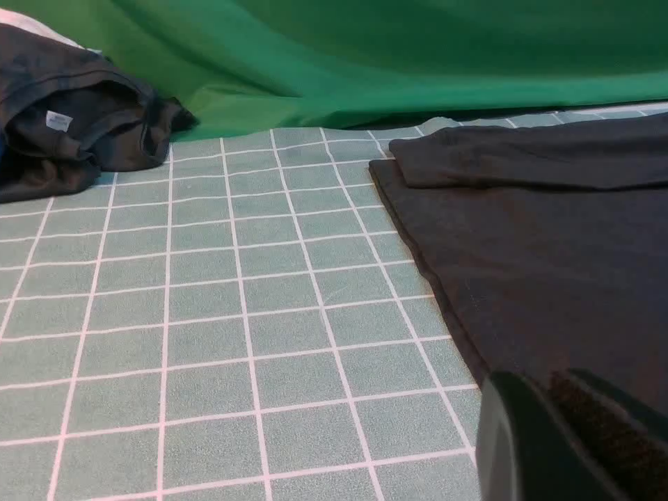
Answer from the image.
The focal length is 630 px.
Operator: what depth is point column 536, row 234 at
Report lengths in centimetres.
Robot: Point column 536, row 234 sits about 44 centimetres away.
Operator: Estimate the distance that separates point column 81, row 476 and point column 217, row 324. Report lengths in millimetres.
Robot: About 116 millimetres apart.
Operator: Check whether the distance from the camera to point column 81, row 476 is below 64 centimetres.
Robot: Yes
